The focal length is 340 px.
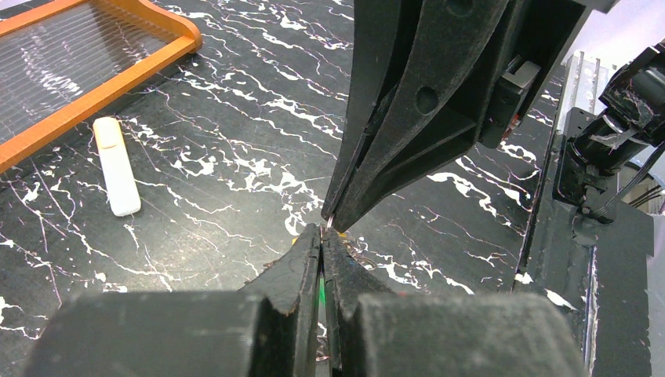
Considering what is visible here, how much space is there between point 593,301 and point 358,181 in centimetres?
32.3

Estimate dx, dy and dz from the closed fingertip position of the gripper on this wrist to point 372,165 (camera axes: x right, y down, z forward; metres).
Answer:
(0.021, -0.028, -0.014)

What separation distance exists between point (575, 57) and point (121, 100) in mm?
734

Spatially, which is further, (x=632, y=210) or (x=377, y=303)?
(x=632, y=210)

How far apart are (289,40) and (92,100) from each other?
0.908 feet

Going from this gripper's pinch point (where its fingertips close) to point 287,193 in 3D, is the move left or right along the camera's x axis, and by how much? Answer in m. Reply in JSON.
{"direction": "left", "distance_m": 0.037}

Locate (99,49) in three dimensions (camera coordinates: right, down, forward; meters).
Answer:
(-0.277, -0.173, 0.409)

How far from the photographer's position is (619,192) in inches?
14.67

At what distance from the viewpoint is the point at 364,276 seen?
3.42 inches

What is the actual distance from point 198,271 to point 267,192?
99mm

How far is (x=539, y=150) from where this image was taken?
1.457 ft

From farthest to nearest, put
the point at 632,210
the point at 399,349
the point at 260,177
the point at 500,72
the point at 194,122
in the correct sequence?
the point at 632,210 > the point at 194,122 > the point at 260,177 > the point at 500,72 > the point at 399,349

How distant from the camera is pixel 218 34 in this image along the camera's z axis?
48.4cm

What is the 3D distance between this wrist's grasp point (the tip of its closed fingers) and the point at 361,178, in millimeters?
30

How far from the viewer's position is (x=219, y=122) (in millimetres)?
384

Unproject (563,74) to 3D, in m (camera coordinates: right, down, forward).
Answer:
(0.407, -0.202, 0.575)

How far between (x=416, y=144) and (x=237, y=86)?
0.336 meters

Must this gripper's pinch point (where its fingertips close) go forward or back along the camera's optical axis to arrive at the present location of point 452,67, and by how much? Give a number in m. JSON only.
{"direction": "back", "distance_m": 0.050}

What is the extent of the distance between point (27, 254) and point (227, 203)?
0.529ft

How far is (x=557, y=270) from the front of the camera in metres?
0.343

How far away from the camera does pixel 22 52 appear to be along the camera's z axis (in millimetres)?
393

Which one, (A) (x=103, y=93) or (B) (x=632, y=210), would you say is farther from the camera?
(B) (x=632, y=210)

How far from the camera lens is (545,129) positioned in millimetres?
472

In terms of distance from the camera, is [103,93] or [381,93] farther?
[103,93]

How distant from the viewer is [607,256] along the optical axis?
357mm

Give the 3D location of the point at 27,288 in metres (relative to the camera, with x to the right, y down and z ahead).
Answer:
(-0.229, 0.074, 0.256)

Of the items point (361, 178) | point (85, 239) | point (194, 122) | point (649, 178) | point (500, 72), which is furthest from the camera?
point (649, 178)
